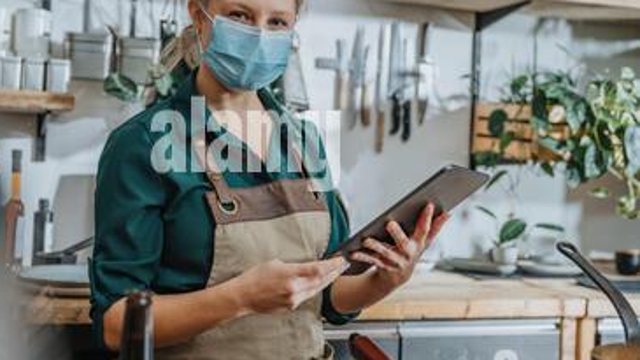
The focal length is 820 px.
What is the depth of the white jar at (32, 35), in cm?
256.2
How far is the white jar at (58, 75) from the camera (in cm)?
250.0
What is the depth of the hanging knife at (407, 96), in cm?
303.5
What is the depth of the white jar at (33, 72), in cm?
246.1
